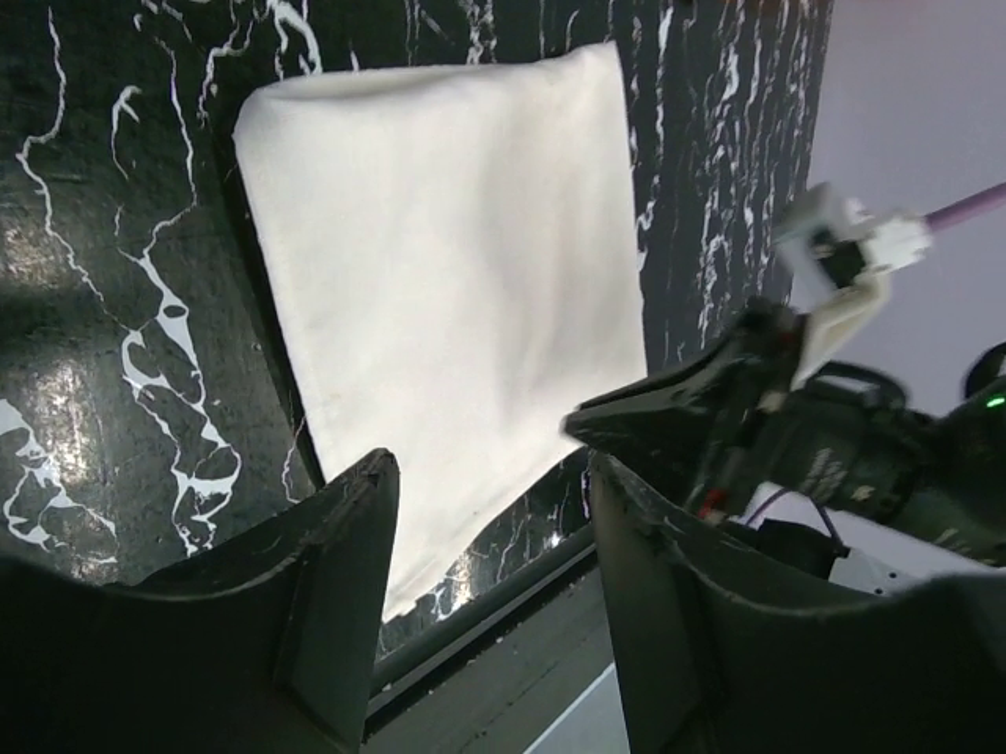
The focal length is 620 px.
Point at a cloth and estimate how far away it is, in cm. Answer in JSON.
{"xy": [442, 211], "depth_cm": 29.2}
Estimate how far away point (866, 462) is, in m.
0.264
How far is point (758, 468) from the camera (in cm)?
27.6
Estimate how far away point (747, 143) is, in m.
0.562
